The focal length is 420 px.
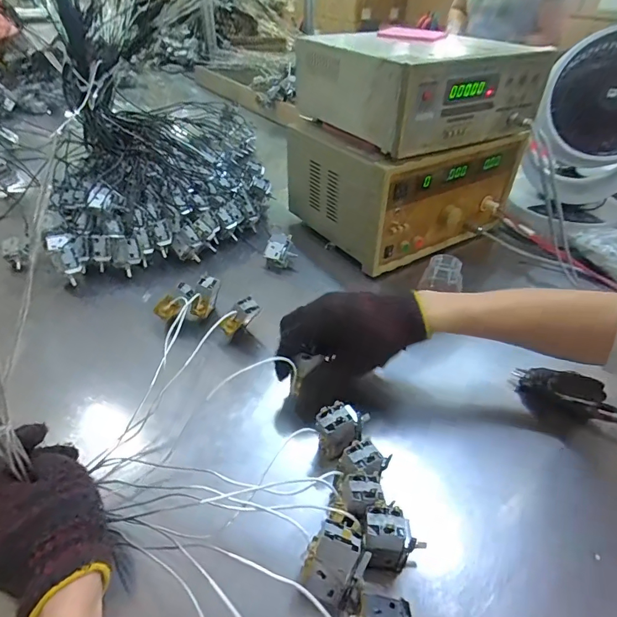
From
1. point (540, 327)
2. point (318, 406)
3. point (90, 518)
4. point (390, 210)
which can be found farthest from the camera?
point (390, 210)

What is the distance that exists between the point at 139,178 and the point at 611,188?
2.793 feet

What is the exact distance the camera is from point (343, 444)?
0.395 metres

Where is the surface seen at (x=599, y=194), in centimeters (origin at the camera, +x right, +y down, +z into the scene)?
(52.6, -20.6, 75.4)

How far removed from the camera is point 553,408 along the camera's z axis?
0.465 metres

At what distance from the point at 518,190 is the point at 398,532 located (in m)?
0.677

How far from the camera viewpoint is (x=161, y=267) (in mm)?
682

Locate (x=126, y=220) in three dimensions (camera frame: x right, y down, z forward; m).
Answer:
(-0.306, -0.148, 0.701)

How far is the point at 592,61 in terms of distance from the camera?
66.6 centimetres

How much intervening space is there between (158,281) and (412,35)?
1.833 feet

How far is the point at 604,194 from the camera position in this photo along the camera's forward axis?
750 mm

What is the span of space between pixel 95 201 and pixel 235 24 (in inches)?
64.00

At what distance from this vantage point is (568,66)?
64.5cm

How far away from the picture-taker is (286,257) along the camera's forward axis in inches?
26.08

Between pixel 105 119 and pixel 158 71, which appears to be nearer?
pixel 105 119

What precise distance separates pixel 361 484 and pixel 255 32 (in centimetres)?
208.3

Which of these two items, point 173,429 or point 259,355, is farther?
point 259,355

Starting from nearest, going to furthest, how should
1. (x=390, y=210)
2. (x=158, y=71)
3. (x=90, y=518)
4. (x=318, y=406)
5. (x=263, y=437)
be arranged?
(x=90, y=518) → (x=263, y=437) → (x=318, y=406) → (x=390, y=210) → (x=158, y=71)

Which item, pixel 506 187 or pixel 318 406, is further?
pixel 506 187

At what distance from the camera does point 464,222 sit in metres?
0.720

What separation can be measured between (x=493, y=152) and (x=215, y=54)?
1514 mm

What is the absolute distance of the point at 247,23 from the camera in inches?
72.02

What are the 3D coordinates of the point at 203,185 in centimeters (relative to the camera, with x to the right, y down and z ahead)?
(-19.3, -22.7, 76.8)
